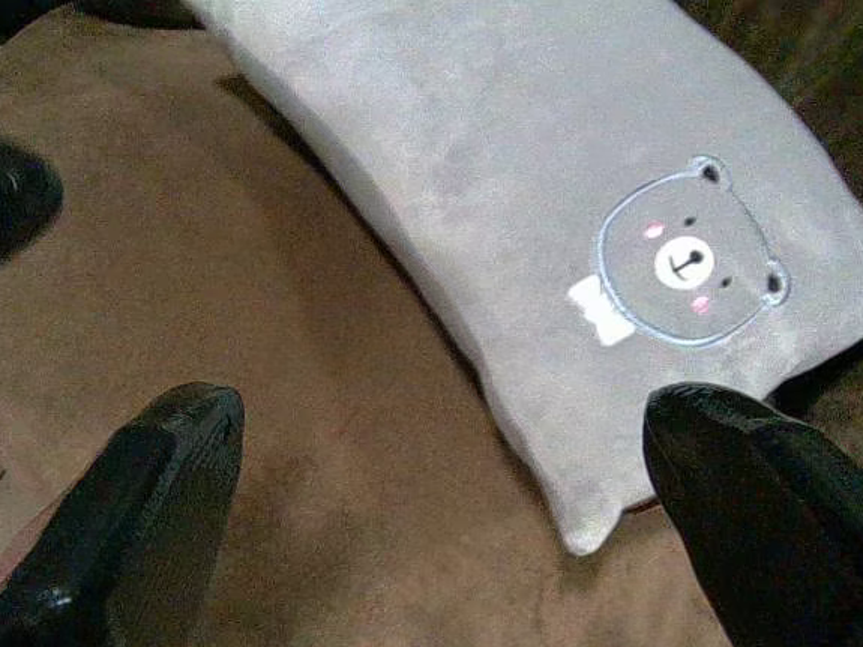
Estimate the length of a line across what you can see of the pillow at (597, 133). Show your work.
Real size ≈ 17.8 cm
Opposite edges: (405, 267), (723, 47)
Size in pixels = √((723 − 405)² + (267 − 47)²) = 387 px
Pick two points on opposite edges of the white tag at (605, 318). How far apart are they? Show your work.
Real size ≈ 2.6 cm
Opposite edges: (579, 283), (621, 340)
Size in pixels = √((621 − 579)² + (340 − 283)²) = 71 px
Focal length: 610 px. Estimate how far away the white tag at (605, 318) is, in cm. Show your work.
Depth = focal length × real size ÷ size in pixels = 610 × 2.6 ÷ 71 = 22.3 cm
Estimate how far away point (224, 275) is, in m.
0.359
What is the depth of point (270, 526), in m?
0.303
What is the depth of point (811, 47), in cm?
38.5
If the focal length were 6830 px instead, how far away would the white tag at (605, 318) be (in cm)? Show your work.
Depth = focal length × real size ÷ size in pixels = 6830 × 2.6 ÷ 71 = 250.1 cm
